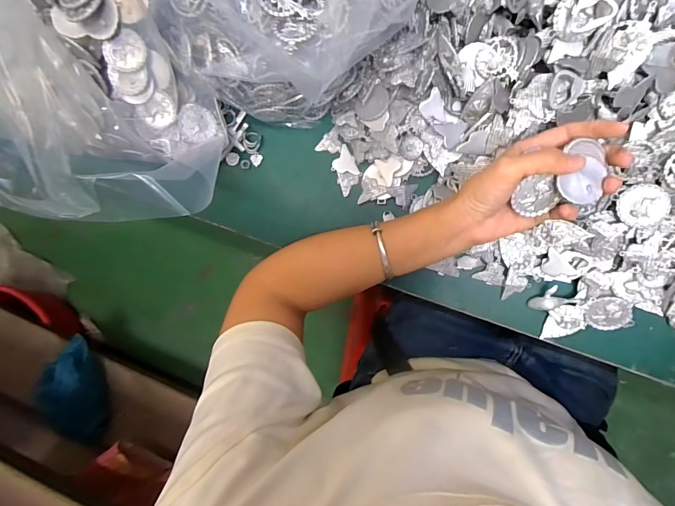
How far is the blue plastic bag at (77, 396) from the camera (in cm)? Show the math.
Opposite edges: (78, 334), (78, 442)
True size ≈ 29.2 cm
Size in pixels = 442 - 334 = 108 px
Focal length ≈ 370 px
Distance from the camera = focal length · true size / size in pixels = 370 · 29.2 / 108 = 100.0 cm
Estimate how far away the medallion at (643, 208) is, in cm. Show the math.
Opposite edges: (615, 205), (671, 205)
True size ≈ 4.8 cm
Size in pixels = 671 - 615 = 56 px
Distance from the camera = focal length · true size / size in pixels = 370 · 4.8 / 56 = 31.7 cm
